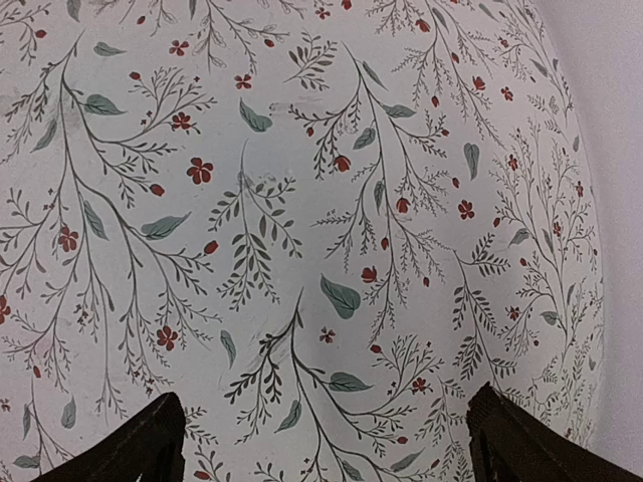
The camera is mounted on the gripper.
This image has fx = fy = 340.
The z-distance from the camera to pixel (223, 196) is 20.4 centimetres.
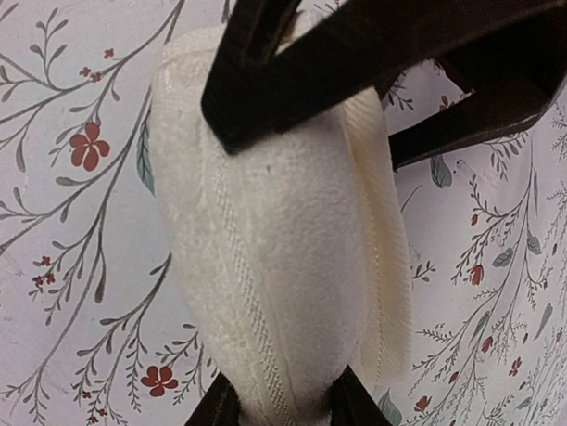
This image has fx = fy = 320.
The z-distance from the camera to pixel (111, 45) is 9.0 centimetres.
